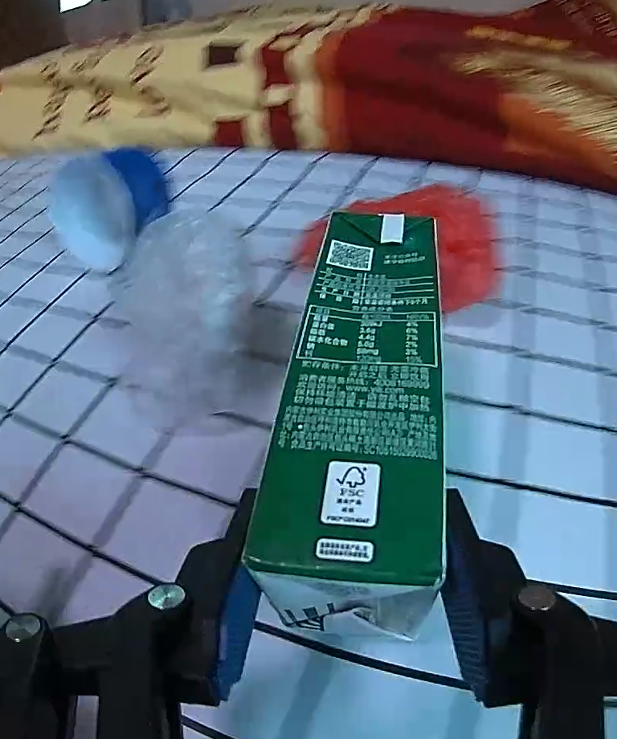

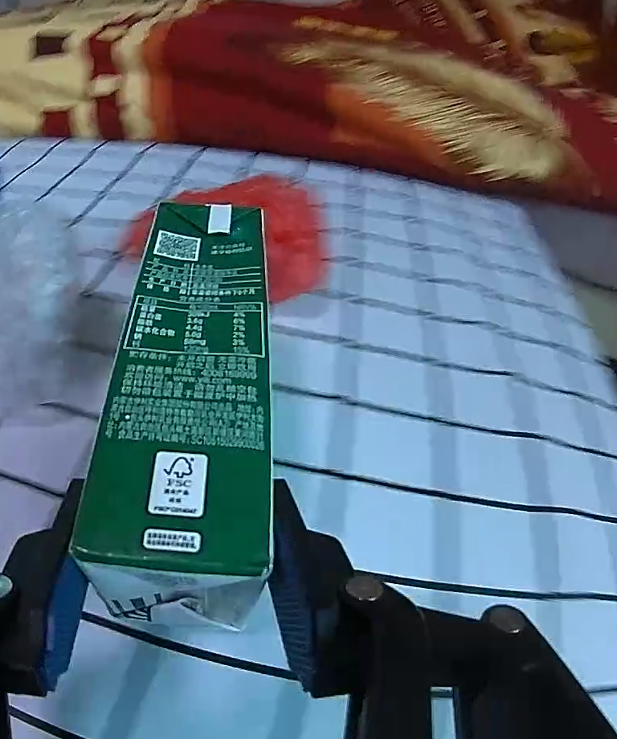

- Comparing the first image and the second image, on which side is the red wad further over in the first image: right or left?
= right
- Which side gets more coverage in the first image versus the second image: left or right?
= left
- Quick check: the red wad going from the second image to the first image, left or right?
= right
